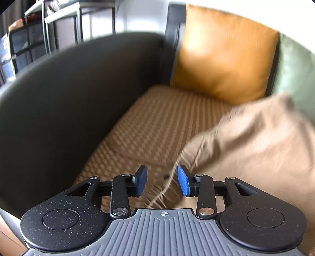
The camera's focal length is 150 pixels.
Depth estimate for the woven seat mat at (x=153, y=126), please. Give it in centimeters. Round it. That's 41cm.
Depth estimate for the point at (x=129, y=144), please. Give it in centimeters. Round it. That's 36cm.
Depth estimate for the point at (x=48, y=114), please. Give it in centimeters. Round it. That's 20cm.
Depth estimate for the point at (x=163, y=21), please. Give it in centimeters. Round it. That's 60cm.
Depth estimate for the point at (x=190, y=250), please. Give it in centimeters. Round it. That's 4cm.
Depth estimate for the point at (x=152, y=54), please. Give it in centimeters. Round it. That's 55cm.
